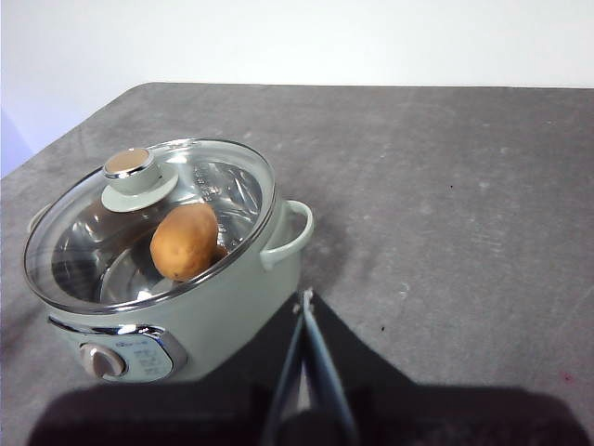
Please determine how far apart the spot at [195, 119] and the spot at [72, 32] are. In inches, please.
As the crow flies, the spot at [195, 119] to the spot at [72, 32] is 19.0 inches.

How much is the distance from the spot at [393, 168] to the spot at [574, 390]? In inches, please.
The segment joining the spot at [393, 168] and the spot at [574, 390] has a length of 14.0 inches.

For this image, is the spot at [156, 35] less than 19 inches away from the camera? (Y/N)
N

